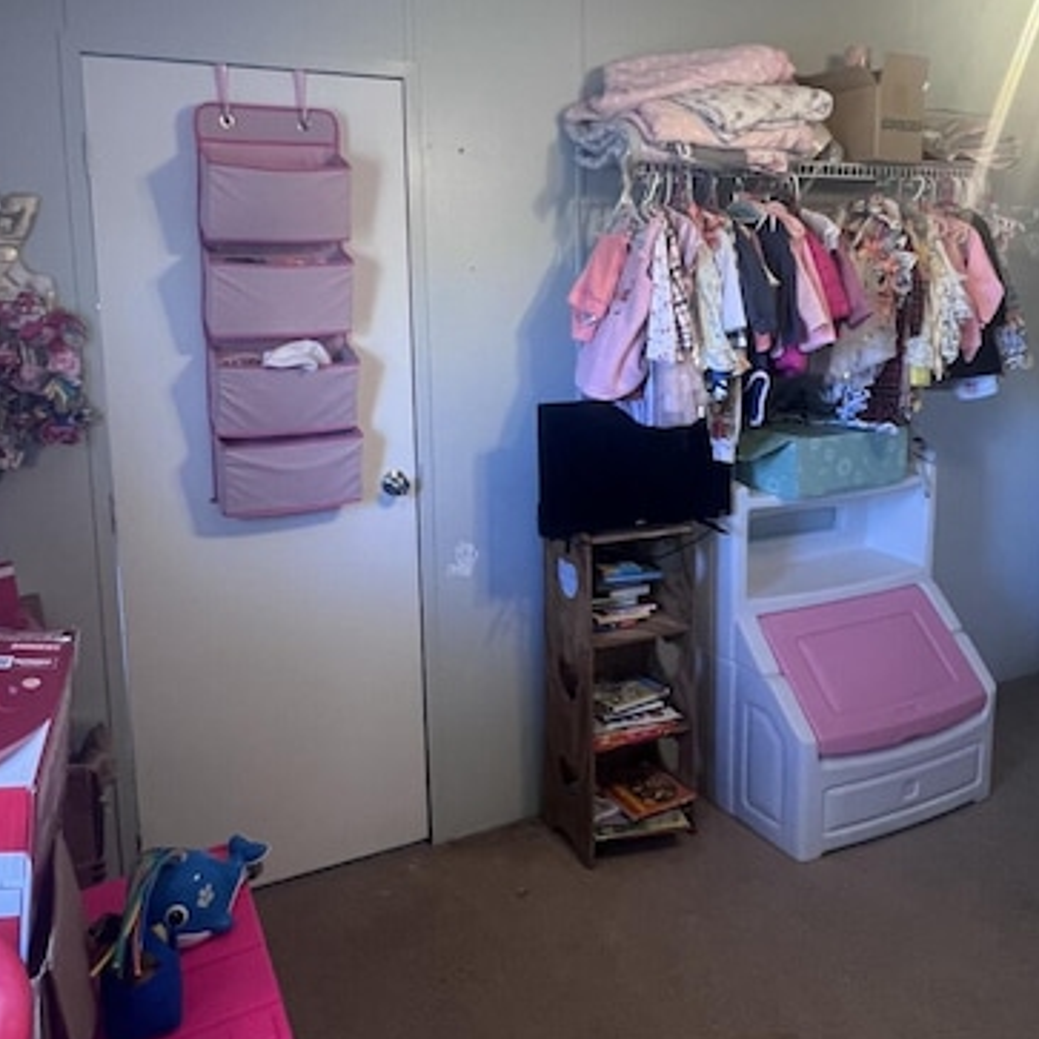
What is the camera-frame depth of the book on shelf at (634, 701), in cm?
272.3
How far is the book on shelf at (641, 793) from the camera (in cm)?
271.1
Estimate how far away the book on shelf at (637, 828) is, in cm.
261.9
